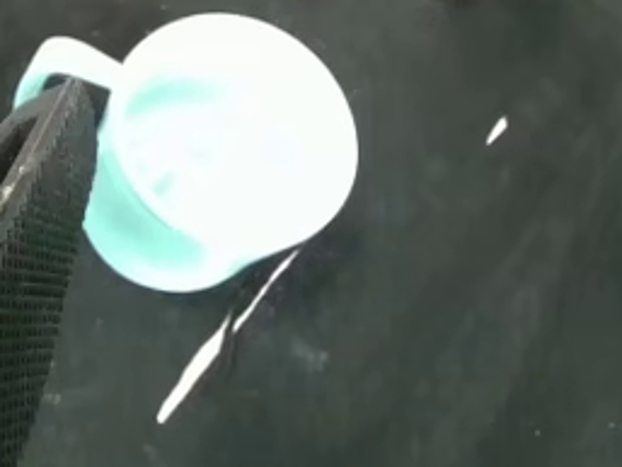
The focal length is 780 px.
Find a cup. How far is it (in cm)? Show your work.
Position in the image: (223, 180)
Endpoints: (148, 36), (258, 257)
Size in the image = √((258 − 148)² + (257 − 36)²) = 247 px
Physical size ≈ 7.6 cm
Depth = focal length × physical size / size in the image = 780 × 7.6 / 247 = 24.0 cm
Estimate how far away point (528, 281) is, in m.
0.388
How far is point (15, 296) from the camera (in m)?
0.093
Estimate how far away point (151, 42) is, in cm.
24.1
